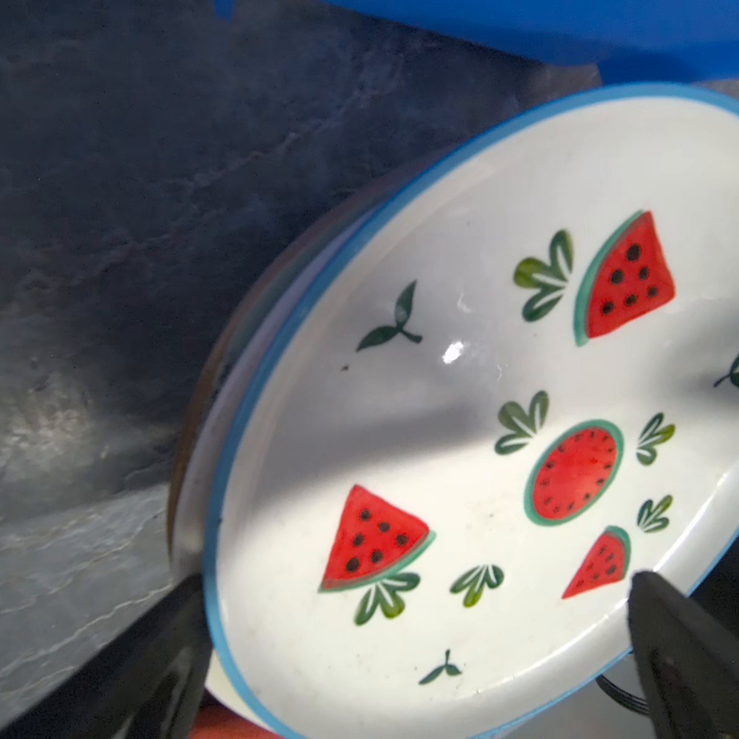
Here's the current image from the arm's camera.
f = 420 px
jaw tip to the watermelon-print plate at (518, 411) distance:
58mm
